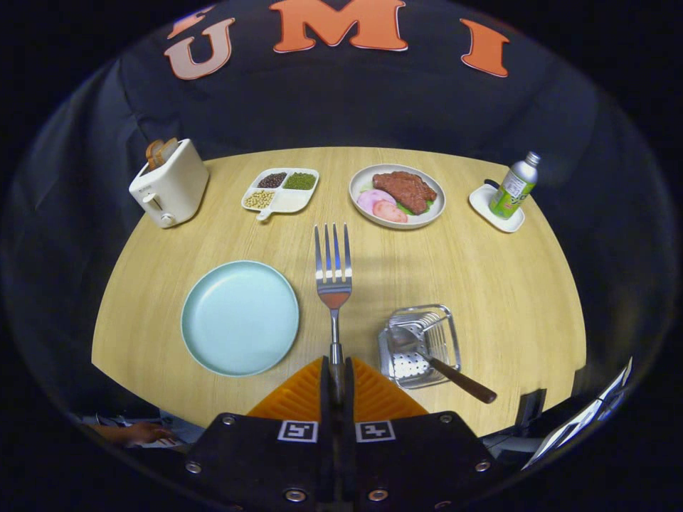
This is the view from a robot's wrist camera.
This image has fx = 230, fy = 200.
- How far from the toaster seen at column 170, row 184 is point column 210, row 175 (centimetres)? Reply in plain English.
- The distance of point column 210, row 175 from the toaster seen at column 170, row 184 is about 26.2 cm.
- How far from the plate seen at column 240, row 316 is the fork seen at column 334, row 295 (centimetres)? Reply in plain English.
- The distance of the fork seen at column 334, row 295 from the plate seen at column 240, row 316 is about 25.1 cm.
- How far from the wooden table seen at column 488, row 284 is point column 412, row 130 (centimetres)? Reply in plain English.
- The distance of point column 412, row 130 from the wooden table seen at column 488, row 284 is about 56.8 cm.
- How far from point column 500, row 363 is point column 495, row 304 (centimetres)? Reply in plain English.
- The distance of point column 495, row 304 from point column 500, row 363 is about 11.8 cm.
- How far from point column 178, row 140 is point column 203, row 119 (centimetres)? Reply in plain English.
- The distance of point column 203, row 119 from point column 178, row 140 is about 17.9 cm.
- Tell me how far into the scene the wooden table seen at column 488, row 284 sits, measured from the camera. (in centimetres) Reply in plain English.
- The range from the camera to the wooden table seen at column 488, row 284 is 35.8 cm.
